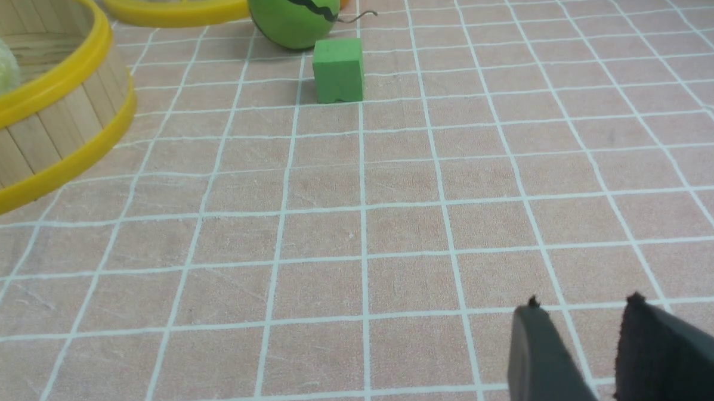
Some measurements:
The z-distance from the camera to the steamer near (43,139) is 13.3 in.
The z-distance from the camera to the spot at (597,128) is 14.5 in.
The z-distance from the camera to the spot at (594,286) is 10.6 in.
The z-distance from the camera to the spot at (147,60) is 19.0 in.
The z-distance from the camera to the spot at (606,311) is 10.2 in.
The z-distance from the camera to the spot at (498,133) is 14.6 in.
